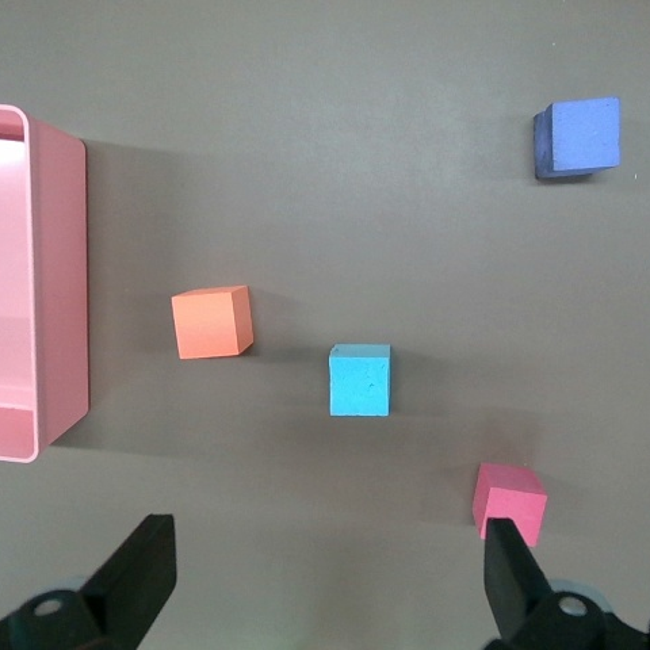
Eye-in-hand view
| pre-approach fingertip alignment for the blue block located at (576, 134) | Right: 19.6cm and up: 20.9cm |
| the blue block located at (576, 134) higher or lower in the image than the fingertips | Higher |
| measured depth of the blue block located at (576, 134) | 46.2cm |
